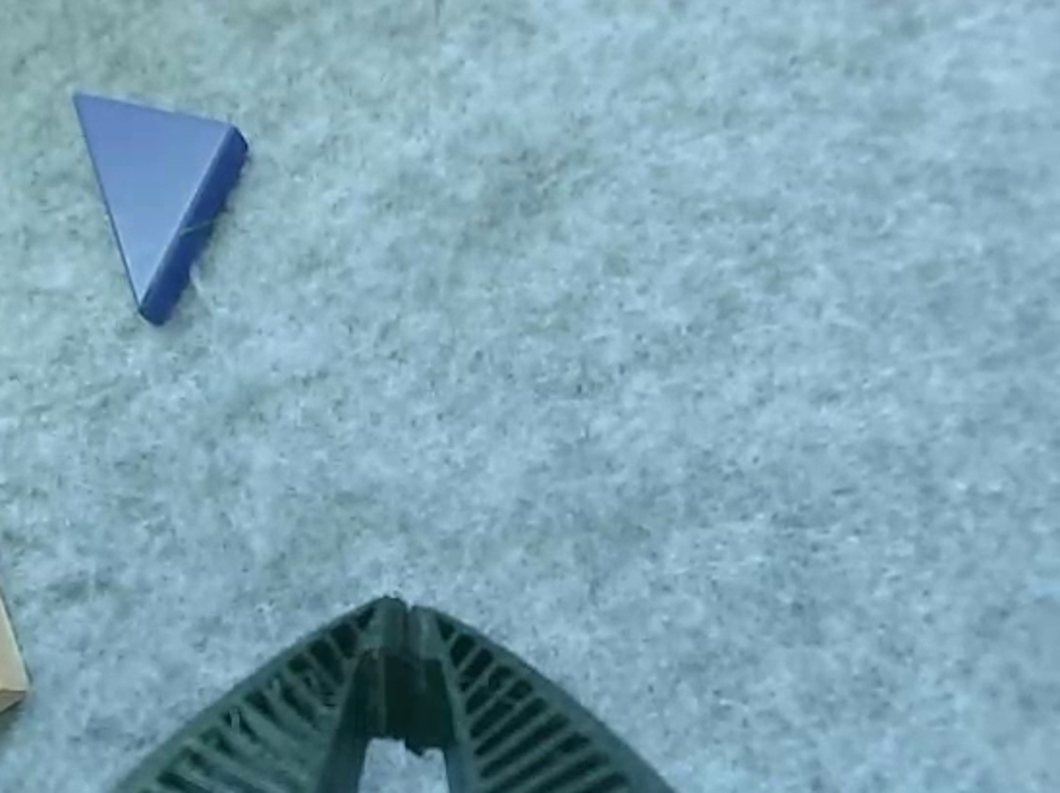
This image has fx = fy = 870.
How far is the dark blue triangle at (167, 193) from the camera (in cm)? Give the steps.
Real size ≈ 3.1 cm
Edge pixels: (108, 211), (243, 171)
Size in pixels = √((243 - 108)² + (211 - 171)²) = 141 px
Distance = focal length · real size / size in pixels = 870 · 3.1 / 141 = 19.1 cm
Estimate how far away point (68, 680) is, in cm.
16.9
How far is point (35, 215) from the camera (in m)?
0.210
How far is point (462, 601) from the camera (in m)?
0.155
